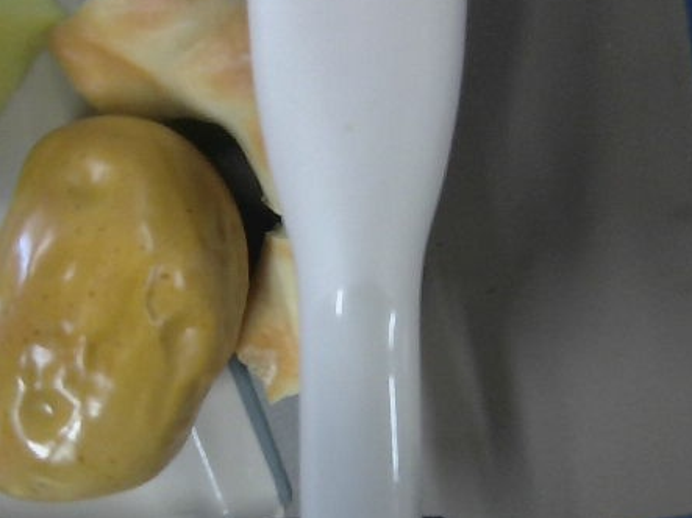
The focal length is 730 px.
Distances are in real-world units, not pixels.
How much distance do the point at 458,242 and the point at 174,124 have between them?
0.081m

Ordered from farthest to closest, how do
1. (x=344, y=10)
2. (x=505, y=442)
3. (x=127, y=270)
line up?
(x=505, y=442)
(x=127, y=270)
(x=344, y=10)

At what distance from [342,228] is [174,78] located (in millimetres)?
71

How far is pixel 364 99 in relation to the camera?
0.409ft

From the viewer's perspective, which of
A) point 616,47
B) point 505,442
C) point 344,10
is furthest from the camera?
point 505,442

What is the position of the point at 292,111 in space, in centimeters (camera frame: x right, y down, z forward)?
(-0.9, -2.6, 12.8)

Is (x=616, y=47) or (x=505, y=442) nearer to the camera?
(x=616, y=47)

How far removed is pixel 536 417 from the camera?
0.206 metres

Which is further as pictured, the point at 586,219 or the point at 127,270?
the point at 586,219

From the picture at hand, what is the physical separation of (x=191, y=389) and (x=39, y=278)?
0.044m

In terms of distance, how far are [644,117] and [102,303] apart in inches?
5.43

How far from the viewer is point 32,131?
0.197m

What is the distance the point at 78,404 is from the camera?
0.165 m

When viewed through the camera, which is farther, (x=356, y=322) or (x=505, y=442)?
(x=505, y=442)

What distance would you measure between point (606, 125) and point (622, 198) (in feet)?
0.063

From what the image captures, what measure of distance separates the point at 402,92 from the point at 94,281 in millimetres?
82

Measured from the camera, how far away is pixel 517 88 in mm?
186

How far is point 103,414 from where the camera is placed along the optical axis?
0.164 meters

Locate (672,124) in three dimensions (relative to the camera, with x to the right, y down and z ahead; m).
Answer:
(0.080, -0.033, 0.185)

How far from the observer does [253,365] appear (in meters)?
0.197

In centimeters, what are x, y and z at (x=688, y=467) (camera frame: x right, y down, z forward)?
(9.5, 5.8, 20.5)

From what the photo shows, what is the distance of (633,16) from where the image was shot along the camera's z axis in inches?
7.08

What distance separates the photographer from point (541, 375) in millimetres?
203
